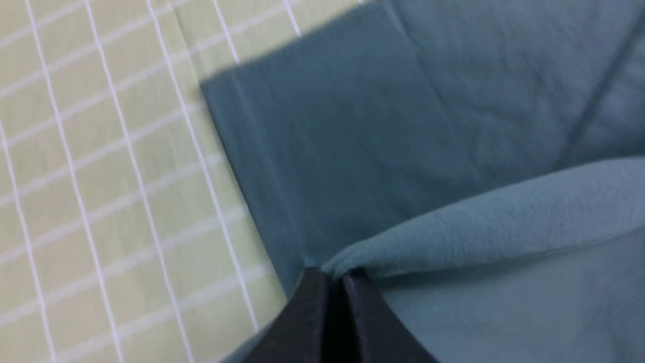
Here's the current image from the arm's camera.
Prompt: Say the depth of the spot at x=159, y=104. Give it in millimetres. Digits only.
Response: 340

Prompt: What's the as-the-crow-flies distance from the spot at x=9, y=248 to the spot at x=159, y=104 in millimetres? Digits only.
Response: 157

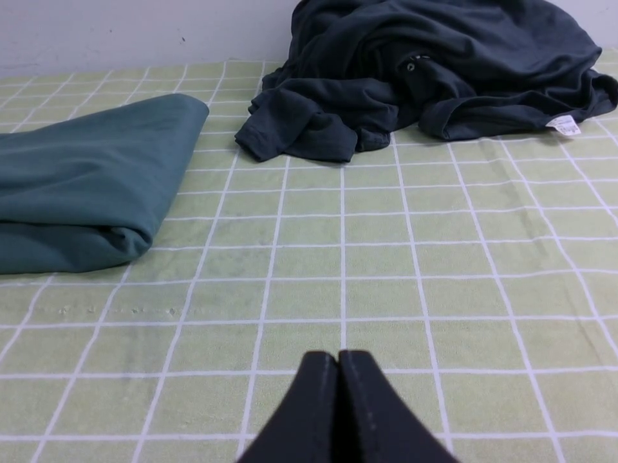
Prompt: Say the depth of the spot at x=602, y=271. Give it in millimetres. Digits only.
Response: 376

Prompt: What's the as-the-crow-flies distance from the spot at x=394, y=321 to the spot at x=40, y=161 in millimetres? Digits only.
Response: 288

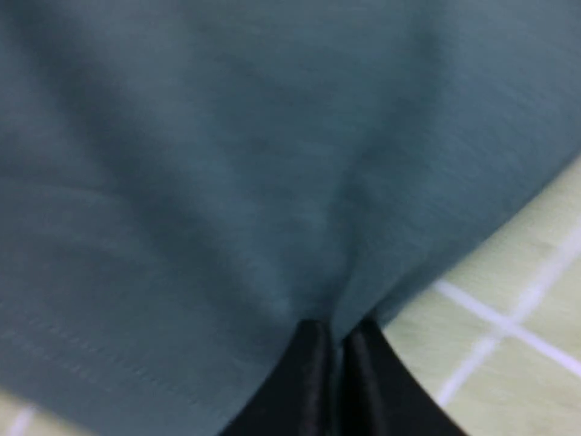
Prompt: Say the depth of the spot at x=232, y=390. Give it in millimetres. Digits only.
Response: 124

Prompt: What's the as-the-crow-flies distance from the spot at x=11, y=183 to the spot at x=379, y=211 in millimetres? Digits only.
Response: 74

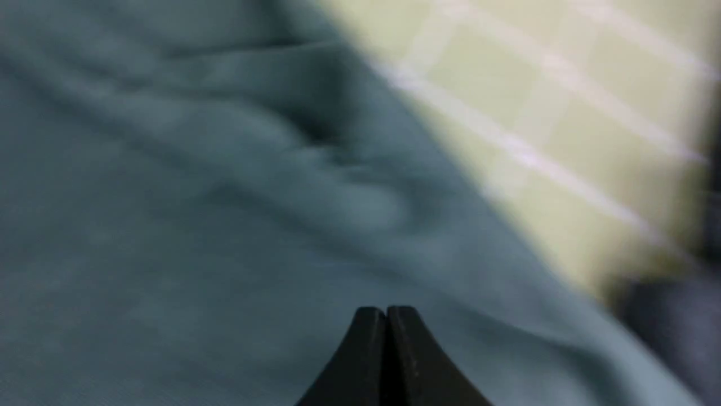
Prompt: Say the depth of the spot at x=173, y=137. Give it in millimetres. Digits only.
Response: 176

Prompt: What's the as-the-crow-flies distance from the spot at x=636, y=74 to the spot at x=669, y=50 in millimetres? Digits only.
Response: 21

